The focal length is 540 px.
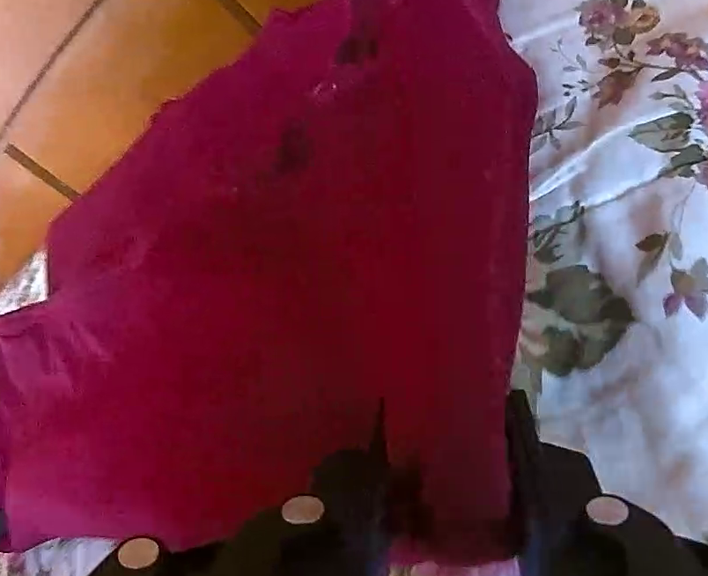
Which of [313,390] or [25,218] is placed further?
[25,218]

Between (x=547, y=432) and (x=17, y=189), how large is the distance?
0.774m

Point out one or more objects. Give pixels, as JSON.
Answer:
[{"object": "cloth", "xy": [291, 252]}]

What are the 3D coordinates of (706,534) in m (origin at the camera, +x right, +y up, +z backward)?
(0.073, -0.054, -0.093)

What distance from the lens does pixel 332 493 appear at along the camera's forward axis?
0.085 metres

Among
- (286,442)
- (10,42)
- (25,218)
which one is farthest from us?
(25,218)

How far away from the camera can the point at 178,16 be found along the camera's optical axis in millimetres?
496

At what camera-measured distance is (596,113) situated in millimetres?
169

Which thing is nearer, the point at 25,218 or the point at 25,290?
the point at 25,290

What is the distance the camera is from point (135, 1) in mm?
477

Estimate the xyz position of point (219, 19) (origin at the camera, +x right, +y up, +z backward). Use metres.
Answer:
(-0.144, 0.266, -0.502)

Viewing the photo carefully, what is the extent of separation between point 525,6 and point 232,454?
23.2 centimetres

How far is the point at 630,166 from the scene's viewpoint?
150 mm

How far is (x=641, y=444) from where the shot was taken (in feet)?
0.368

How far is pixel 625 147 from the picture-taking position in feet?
0.507

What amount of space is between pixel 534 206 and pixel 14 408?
31.6cm

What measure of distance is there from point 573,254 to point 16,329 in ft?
1.087

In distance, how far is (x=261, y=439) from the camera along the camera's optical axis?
183 mm
